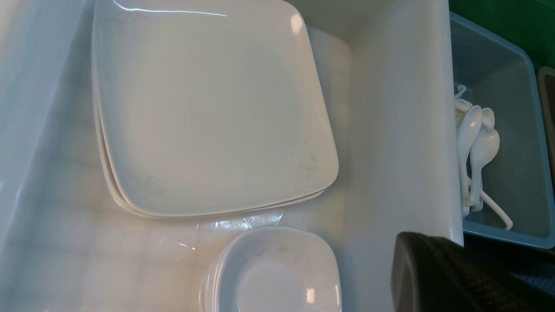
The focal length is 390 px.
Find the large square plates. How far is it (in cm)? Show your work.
Position in the image: (212, 108)
Opposite edges: (95, 111), (322, 97)
Apparent size = √((322 - 95)² + (111 - 97)²) = 227 px
Physical size ≈ 24.3 cm
Distance = focal length · physical size / apparent size = 390 · 24.3 / 227 = 41.7 cm
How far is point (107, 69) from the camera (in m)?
0.367
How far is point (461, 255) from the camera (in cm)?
8.6
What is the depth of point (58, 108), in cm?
36.7
